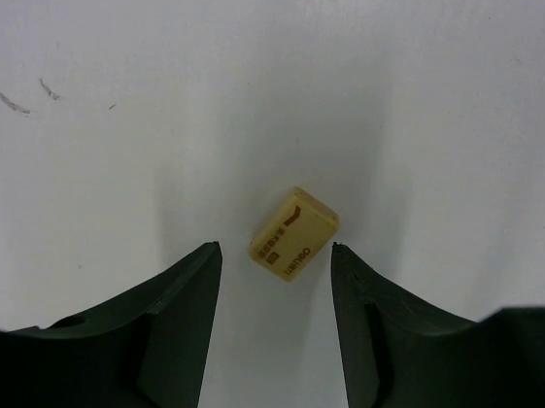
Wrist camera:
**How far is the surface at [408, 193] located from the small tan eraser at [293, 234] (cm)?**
Just about 4.7 cm.

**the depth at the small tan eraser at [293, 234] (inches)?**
I'd say 5.7 in.

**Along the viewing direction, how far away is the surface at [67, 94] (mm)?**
145 mm, roughly.

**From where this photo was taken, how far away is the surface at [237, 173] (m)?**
About 0.150 m from the camera.

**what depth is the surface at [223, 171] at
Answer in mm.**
Depth: 150 mm.

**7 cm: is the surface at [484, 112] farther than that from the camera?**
yes

